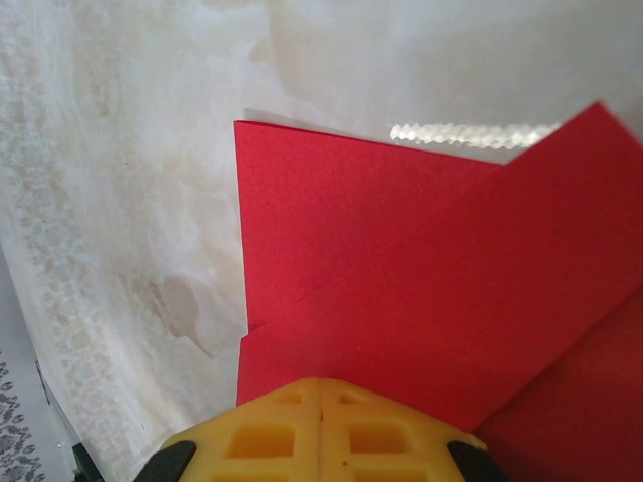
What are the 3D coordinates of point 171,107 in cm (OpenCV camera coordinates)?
(-4.1, -3.7, 11.0)

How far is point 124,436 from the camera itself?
0.877ft

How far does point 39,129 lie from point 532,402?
25.8 cm

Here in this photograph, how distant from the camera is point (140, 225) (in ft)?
0.485

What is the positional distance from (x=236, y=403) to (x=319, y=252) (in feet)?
0.223

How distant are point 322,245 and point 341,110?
1.03 inches

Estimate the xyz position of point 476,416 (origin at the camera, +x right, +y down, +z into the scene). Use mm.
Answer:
(26, 29, 66)

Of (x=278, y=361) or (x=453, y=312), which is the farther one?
(x=278, y=361)

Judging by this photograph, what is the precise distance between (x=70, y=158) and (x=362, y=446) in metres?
0.189

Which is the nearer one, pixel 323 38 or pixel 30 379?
pixel 323 38

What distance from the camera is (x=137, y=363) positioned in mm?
198

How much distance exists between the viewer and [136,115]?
4.98 inches

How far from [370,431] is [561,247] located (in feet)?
0.144

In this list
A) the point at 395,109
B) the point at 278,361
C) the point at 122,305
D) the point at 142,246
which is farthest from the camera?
the point at 122,305

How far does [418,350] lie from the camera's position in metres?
0.070

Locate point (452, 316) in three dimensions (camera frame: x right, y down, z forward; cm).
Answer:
(2.1, 1.2, 6.4)

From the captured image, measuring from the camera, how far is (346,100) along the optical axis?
0.069m

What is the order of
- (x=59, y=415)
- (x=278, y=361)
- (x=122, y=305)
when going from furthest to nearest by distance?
(x=59, y=415)
(x=122, y=305)
(x=278, y=361)

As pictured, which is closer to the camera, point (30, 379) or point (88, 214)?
point (88, 214)

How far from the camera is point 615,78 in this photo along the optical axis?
43mm

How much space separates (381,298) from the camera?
7.3cm

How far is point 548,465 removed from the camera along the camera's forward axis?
0.060m

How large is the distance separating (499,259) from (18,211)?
1.289 feet
